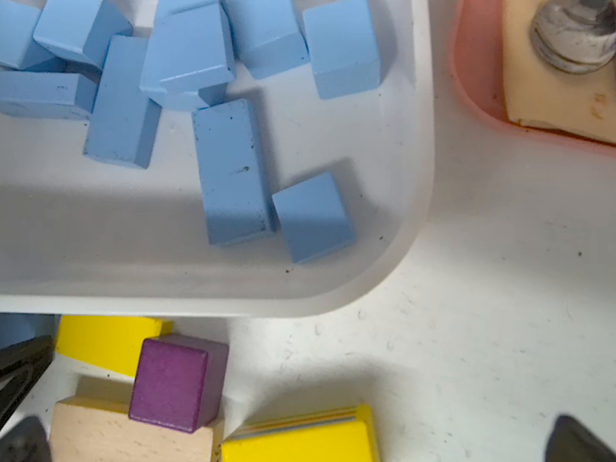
Input: How wide is the blue cube at (338,23) where the fingers would close on it? Give it in inches.
Output: about 1.1 inches
Input: How far does the blue cube at (338,23) lie from the point of view of this shot? Give it in inches.
Output: about 8.6 inches
